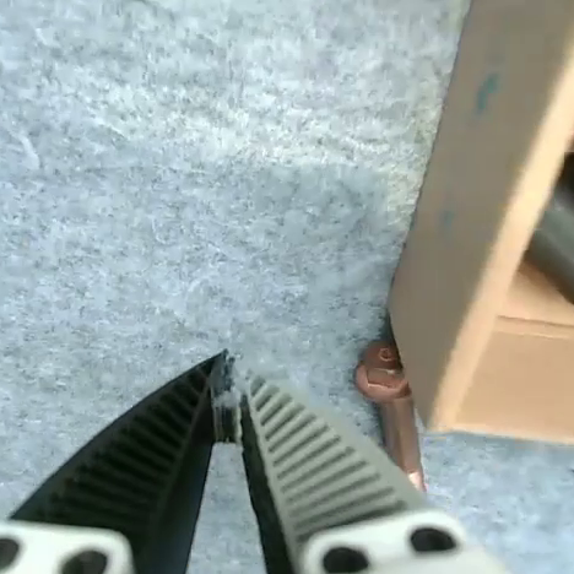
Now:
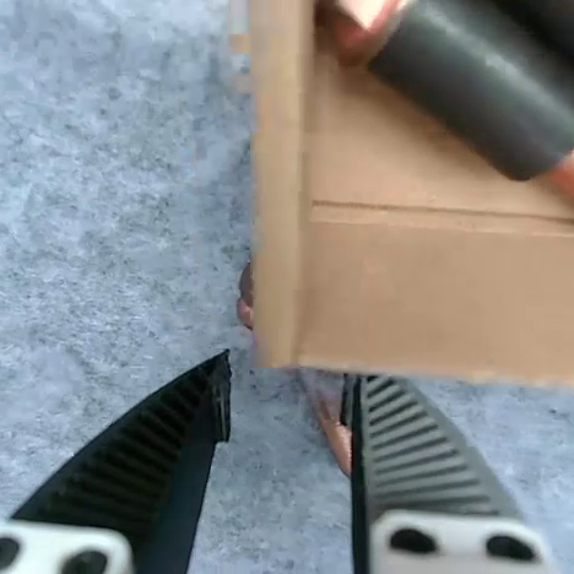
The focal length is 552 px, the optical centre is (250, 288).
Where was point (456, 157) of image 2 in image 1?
[528, 282]
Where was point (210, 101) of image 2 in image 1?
[355, 230]
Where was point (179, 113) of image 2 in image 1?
[330, 236]
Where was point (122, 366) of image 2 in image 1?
hidden
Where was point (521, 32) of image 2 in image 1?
out of view
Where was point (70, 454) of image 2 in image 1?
hidden
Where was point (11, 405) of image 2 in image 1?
hidden
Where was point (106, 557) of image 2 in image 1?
on the gripper
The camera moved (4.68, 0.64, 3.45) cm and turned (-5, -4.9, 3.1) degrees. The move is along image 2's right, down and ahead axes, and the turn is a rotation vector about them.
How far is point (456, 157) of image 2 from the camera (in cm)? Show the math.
Same point in image 1: (528, 282)
Lens distortion: small
Corrected for the turn = (528, 282) rotated by (5, 4.9, -3.1) degrees = (590, 215)
Disparity in x = 590 − 456 = 134 px
Pixels from centre = 590 − 250 = 340 px
Depth = (focal length × move right − pixels from centre × move ahead) ÷ disparity = (552 × 4.68 − 340 × 3.45) ÷ 134 = (2583.36 − 1173) ÷ 134 = 1410.36 ÷ 134 = 10.5 cm
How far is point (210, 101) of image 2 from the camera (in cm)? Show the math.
Same point in image 1: (355, 230)
Lens distortion: small
Corrected for the turn = (355, 230) rotated by (5, 4.9, -3.1) degrees = (402, 172)
Disparity in x = 402 − 210 = 192 px
Pixels from centre = 402 − 250 = 152 px
Depth = (focal length × move right − pixels from centre × move ahead) ÷ disparity = (552 × 4.68 − 152 × 3.45) ÷ 192 = (2583.36 − 524.4) ÷ 192 = 2058.96 ÷ 192 = 10.7 cm
